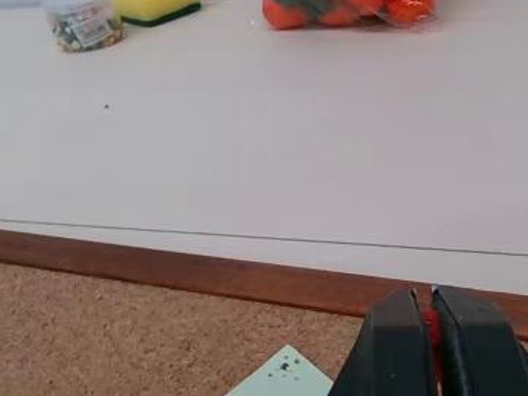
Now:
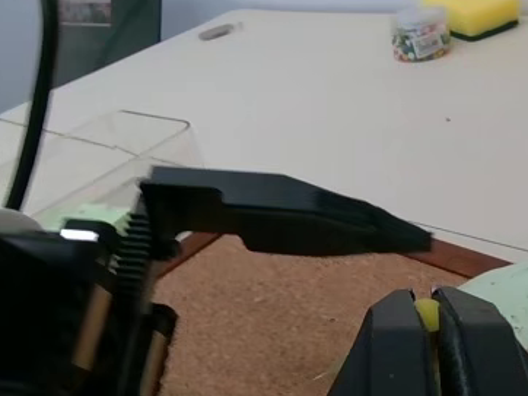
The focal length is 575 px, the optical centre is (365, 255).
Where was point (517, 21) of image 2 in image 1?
[199, 4]
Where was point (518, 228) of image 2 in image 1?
[159, 211]
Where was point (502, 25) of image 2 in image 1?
[182, 8]
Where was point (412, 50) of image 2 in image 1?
[75, 38]
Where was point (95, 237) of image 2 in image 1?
out of view
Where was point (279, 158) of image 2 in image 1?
out of view
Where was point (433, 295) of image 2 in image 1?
on the gripper
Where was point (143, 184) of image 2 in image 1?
out of view
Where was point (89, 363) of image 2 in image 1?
out of view
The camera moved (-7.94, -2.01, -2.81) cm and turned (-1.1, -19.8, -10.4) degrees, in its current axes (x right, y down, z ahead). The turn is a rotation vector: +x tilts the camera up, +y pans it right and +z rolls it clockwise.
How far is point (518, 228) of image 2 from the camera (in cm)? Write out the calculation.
Same point in image 1: (159, 211)
Lens distortion: small
Corrected for the turn = (159, 211) rotated by (1.1, 19.8, 10.4) degrees = (376, 186)
Disparity in x = 376 - 518 = -142 px
Pixels from centre = 376 - 365 = 11 px
Depth = (focal length * move right - pixels from centre * move ahead) / disparity = (575 * (-7.94) - 11 * (-2.81)) / (-142) = (-4565.5 - (-30.91)) / (-142) = -4534.59 / (-142) = 31.9 cm
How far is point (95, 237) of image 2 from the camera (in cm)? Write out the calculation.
Same point in image 1: out of view, so can't triangulate
Depth by eye ≈ 13.3 cm
